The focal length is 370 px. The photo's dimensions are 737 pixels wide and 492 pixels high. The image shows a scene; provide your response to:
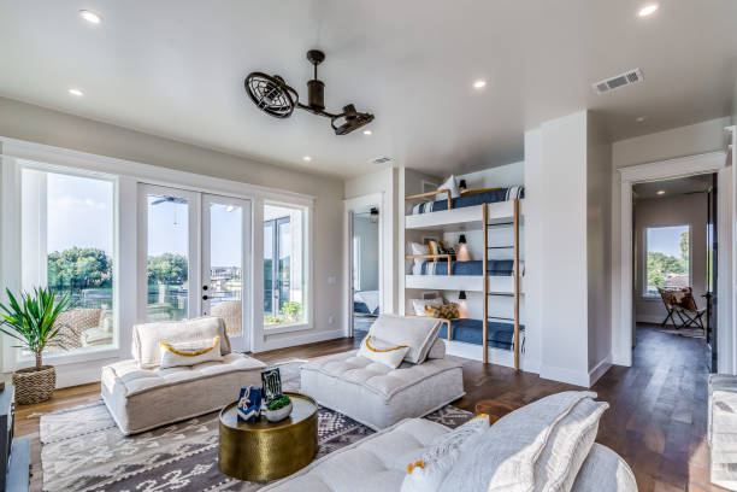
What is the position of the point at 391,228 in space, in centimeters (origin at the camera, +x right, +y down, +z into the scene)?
(37, -28, 579)

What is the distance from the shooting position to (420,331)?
3.33m

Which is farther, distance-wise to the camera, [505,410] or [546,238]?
[546,238]

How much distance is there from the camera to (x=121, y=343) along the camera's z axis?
13.5 ft

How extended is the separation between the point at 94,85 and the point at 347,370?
10.9ft

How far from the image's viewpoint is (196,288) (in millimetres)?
4801

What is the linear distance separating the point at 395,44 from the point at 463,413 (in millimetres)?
2936

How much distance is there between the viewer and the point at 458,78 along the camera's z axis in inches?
124

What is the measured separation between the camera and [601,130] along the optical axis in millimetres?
4160

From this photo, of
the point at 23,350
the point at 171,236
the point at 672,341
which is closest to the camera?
the point at 23,350

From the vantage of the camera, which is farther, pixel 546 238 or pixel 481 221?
pixel 481 221

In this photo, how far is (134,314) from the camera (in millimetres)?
4207

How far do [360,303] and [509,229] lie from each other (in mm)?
4135

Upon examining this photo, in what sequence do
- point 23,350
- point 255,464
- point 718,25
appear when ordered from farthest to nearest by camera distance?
1. point 23,350
2. point 718,25
3. point 255,464

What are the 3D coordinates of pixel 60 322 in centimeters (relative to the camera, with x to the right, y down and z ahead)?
(-323, 80, 384)

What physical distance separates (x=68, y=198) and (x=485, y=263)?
4901 mm

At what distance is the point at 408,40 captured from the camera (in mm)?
2623

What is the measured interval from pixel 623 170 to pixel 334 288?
179 inches

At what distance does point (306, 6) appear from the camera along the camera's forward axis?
2270 millimetres

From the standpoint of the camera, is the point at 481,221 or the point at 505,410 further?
the point at 481,221

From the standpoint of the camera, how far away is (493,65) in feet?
9.70

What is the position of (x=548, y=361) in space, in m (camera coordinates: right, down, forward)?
(1.98, 1.26, 4.02)

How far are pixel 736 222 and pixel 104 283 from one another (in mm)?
6071
